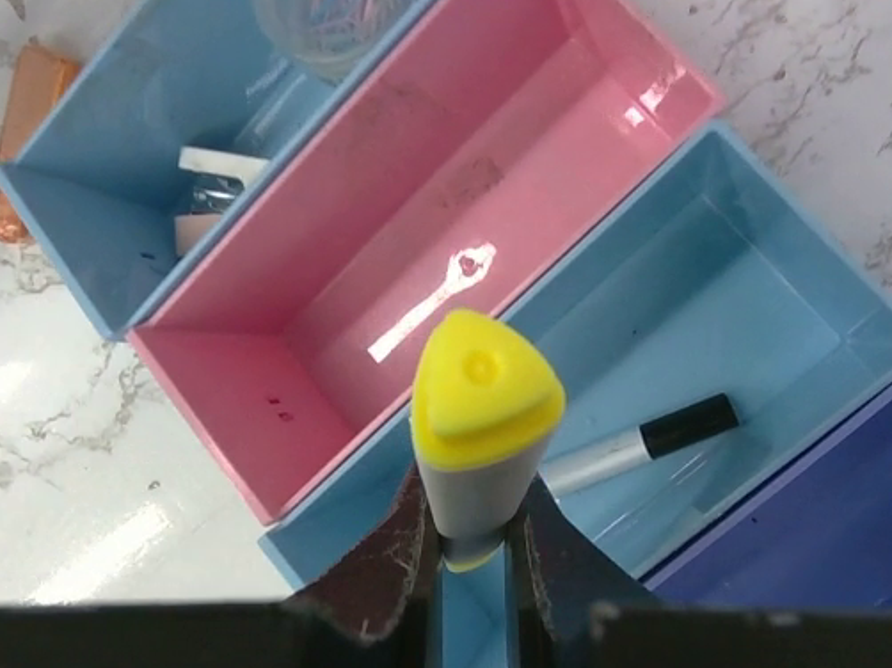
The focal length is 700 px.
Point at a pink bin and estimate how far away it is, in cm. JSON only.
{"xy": [532, 98], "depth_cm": 24.5}
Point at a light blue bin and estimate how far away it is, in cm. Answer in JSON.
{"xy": [189, 75], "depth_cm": 24.0}
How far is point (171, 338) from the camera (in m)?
0.22
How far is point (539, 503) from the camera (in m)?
0.12
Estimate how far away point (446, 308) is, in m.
0.26
